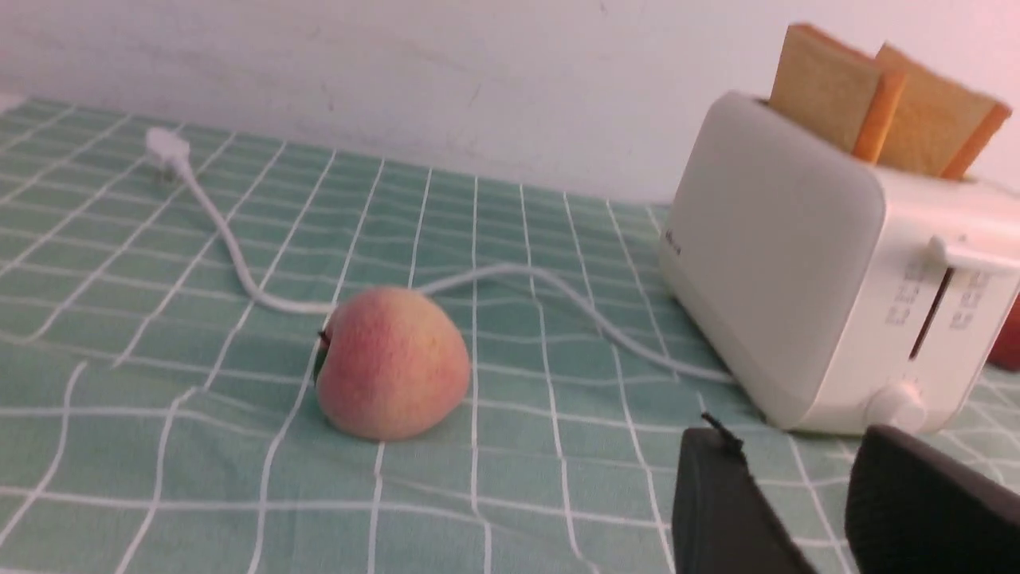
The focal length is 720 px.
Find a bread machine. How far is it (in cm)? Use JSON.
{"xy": [805, 263], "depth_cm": 42.1}
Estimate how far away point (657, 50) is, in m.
0.703
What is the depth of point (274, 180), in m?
0.627
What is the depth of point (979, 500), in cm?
8.9
